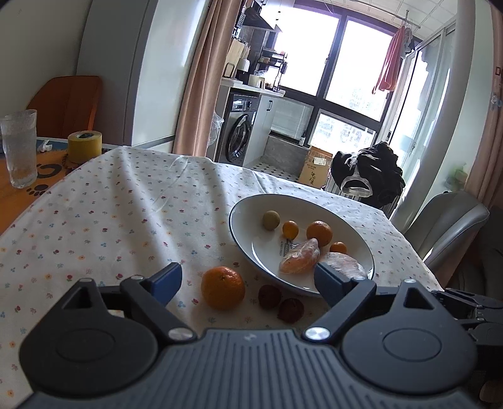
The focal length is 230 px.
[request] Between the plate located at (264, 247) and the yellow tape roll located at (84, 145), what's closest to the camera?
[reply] plate
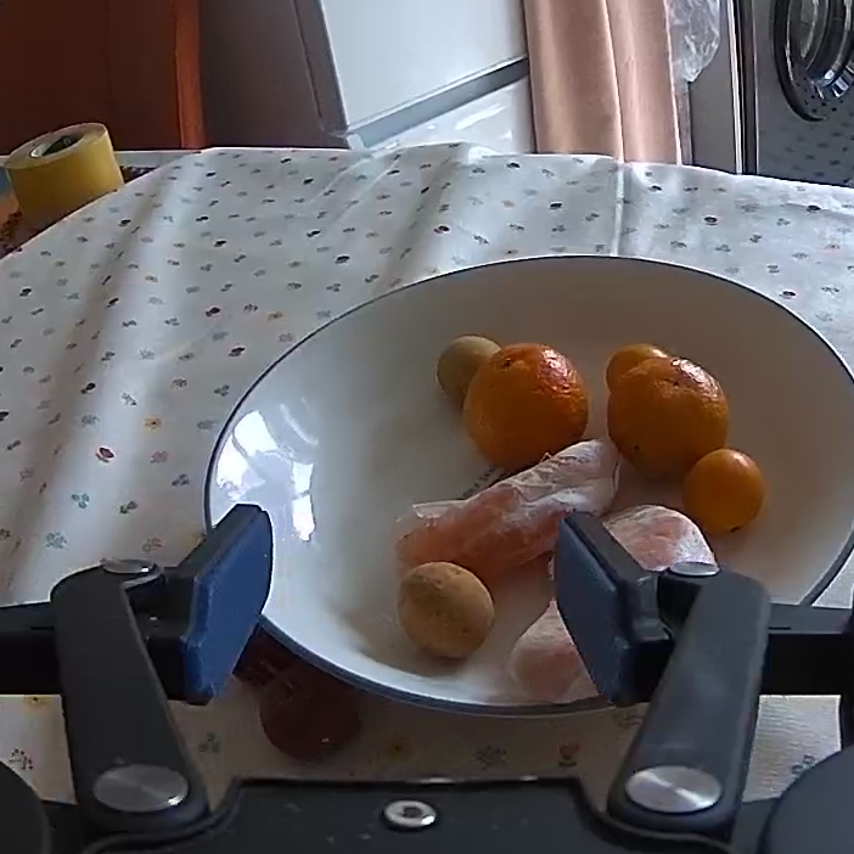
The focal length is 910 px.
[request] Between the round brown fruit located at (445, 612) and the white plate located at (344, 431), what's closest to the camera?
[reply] round brown fruit
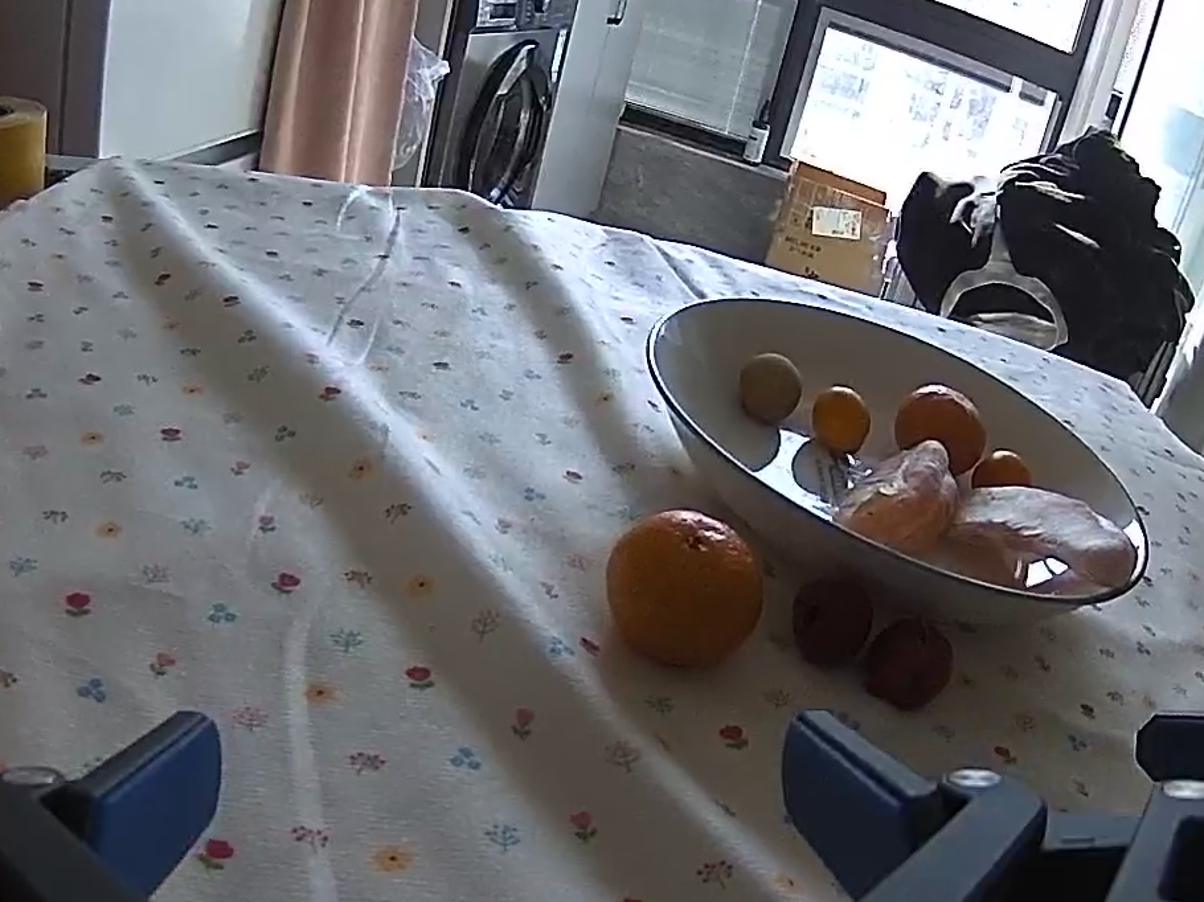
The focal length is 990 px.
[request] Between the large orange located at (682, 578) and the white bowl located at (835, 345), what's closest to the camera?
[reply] large orange
